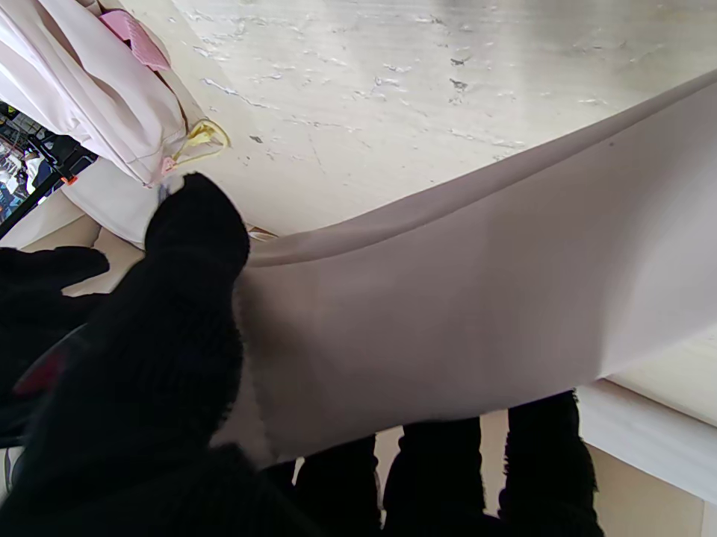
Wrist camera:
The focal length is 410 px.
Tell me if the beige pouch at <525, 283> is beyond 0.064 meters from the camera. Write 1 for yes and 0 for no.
1
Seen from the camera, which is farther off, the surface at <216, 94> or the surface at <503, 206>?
The surface at <216, 94>, by depth.
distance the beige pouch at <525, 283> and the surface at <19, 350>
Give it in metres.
Roughly 0.166 meters in a straight line.
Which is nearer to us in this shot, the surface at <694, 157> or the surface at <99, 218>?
The surface at <694, 157> is closest.
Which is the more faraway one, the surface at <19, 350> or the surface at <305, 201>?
Farther: the surface at <305, 201>
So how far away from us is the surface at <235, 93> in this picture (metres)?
Roughly 0.373 meters.
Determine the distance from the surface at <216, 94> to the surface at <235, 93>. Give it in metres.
Around 0.033 meters.
